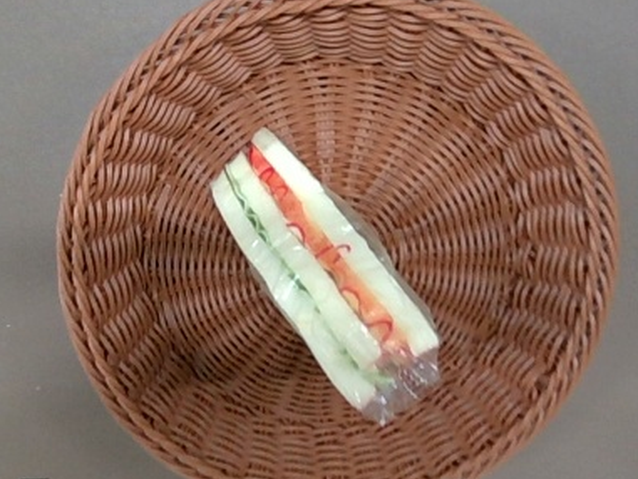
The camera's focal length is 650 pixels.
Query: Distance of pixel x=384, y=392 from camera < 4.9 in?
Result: Nope.
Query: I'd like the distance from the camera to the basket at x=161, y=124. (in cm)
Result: About 34.0 cm.
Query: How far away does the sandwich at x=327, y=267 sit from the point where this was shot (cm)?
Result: About 29.4 cm.
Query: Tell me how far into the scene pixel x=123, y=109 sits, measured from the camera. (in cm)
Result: About 31.1 cm.
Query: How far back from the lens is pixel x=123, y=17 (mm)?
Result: About 359 mm.
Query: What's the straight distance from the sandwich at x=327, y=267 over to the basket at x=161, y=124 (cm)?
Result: About 12.1 cm.
